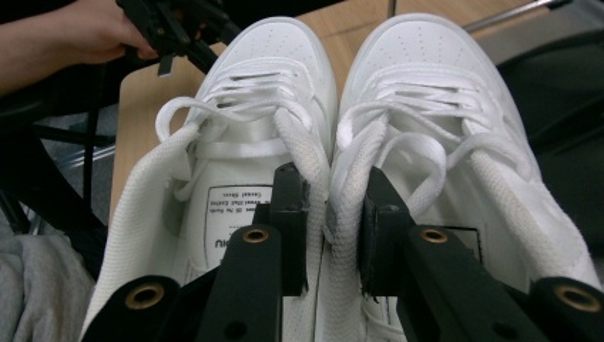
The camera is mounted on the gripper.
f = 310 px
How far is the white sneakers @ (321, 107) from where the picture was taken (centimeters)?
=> Roughly 17.1 cm
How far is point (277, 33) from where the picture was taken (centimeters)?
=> Roughly 19.8 cm
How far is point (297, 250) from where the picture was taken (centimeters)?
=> Roughly 8.0 cm
